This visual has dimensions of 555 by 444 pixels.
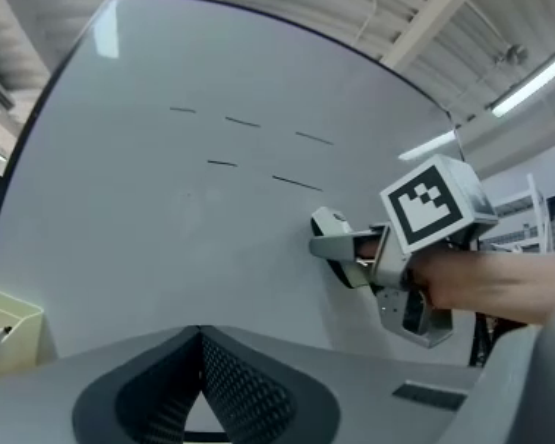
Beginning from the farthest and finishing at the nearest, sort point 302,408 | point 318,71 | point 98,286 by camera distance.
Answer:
1. point 318,71
2. point 98,286
3. point 302,408

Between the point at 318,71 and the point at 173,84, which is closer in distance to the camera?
the point at 173,84

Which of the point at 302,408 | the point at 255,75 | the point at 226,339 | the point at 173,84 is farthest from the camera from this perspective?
the point at 255,75

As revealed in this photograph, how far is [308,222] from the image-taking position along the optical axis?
36.6 centimetres

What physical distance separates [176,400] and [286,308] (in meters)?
0.263

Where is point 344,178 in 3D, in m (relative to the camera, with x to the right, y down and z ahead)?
(0.126, -0.079, 0.418)

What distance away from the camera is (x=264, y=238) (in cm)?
32.8

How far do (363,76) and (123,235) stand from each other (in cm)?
66.9

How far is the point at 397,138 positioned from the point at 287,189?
14.23 inches

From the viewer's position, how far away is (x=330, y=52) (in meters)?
0.514

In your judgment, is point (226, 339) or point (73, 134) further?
point (73, 134)

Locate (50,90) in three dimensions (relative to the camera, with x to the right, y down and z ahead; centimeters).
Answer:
(-37.9, -24.4, 21.6)

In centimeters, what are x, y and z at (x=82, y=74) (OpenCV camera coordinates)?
(-32.6, -27.6, 24.5)

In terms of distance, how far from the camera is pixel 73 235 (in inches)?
8.36

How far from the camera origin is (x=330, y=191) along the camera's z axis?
1.302 feet

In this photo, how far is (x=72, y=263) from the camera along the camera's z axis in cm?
20.6

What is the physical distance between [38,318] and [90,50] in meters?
0.493

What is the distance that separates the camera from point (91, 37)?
26.1cm

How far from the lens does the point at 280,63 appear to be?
0.426 m

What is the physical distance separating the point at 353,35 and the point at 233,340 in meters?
2.625

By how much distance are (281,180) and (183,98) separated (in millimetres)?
216

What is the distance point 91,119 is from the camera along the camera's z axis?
244 mm
